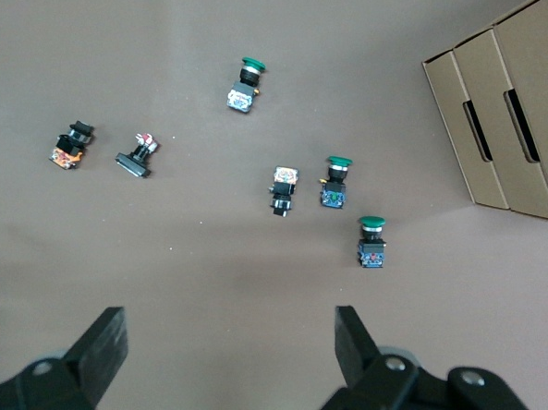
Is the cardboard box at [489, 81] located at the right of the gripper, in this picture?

yep

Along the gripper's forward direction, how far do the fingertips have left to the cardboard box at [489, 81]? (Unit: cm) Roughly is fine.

Around 27 centimeters to go.

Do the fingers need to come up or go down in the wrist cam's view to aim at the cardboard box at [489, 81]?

Direction: up.

